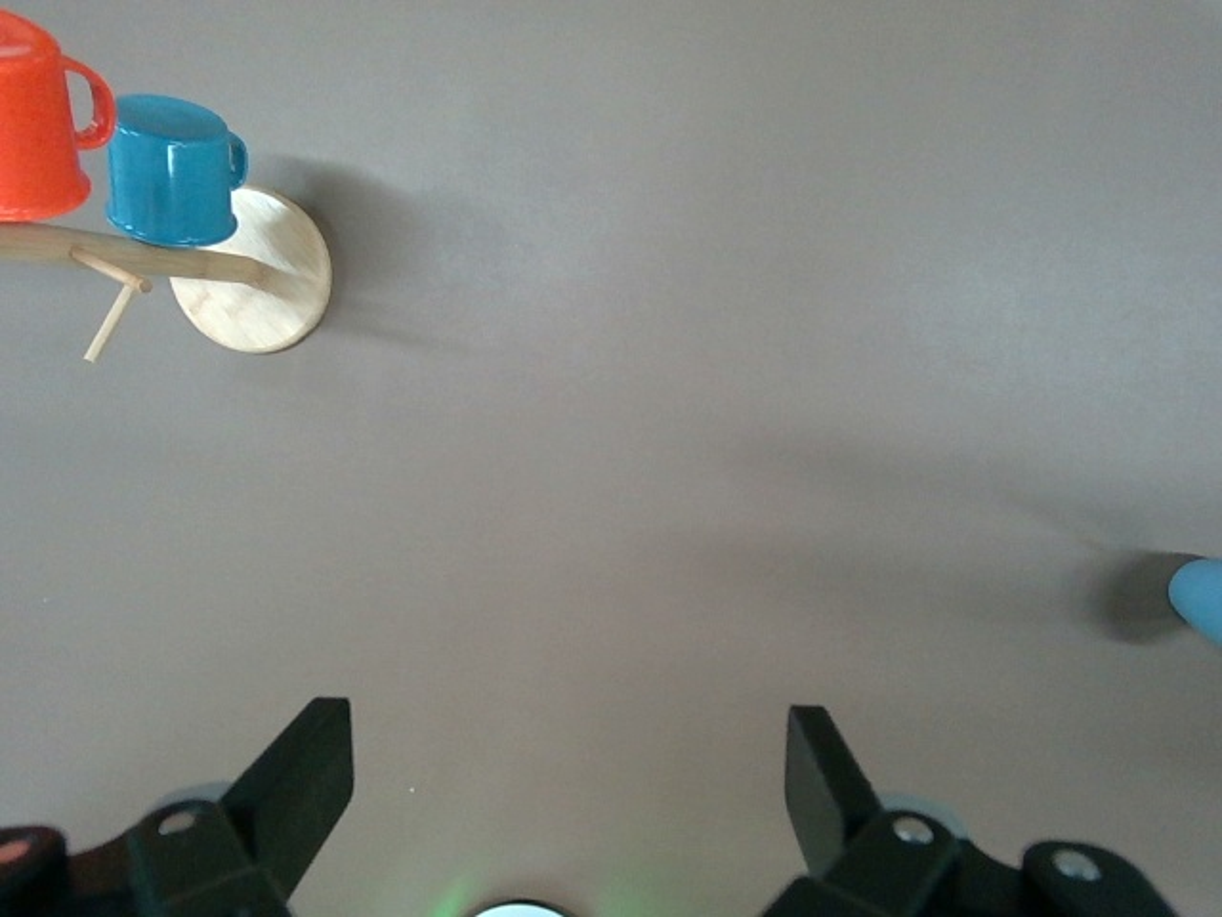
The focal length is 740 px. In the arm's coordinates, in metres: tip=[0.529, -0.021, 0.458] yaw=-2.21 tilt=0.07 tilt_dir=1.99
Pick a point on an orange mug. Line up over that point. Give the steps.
Orange mug: at (44, 182)
Spot straight below the gripper: (624, 458)
Error right in the picture ≈ -0.260 m
Error up in the picture ≈ 0.171 m
Picture right, in the arm's axes = (cos(yaw), sin(yaw)) = (cos(-2.21), sin(-2.21)) = (-0.597, -0.803)
Picture up, in the arm's axes = (-sin(yaw), cos(yaw)) = (0.803, -0.597)
Move = error right × picture right + error up × picture up = -0.260 × (-0.597, -0.803) + 0.171 × (0.803, -0.597) = (0.293, 0.107) m
New position = tip + move = (0.529, -0.021) + (0.293, 0.107) = (0.822, 0.086) m
Distance to move = √(0.293² + 0.107²) = 0.312 m
Lined up before moving (within 0.02 m)? 0.312 ≥ 0.02, so no
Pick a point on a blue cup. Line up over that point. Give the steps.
Blue cup: at (176, 157)
Spot straight below the gripper: (624, 458)
Error right in the picture ≈ -0.260 m
Error up in the picture ≈ 0.208 m
Picture right, in the arm's axes = (cos(yaw), sin(yaw)) = (cos(-2.21), sin(-2.21)) = (-0.597, -0.803)
Picture up, in the arm's axes = (-sin(yaw), cos(yaw)) = (0.803, -0.597)
Move = error right × picture right + error up × picture up = -0.260 × (-0.597, -0.803) + 0.208 × (0.803, -0.597) = (0.322, 0.085) m
New position = tip + move = (0.529, -0.021) + (0.322, 0.085) = (0.851, 0.064) m
Distance to move = √(0.322² + 0.085²) = 0.333 m
Lined up before moving (within 0.02 m)? 0.333 ≥ 0.02, so no
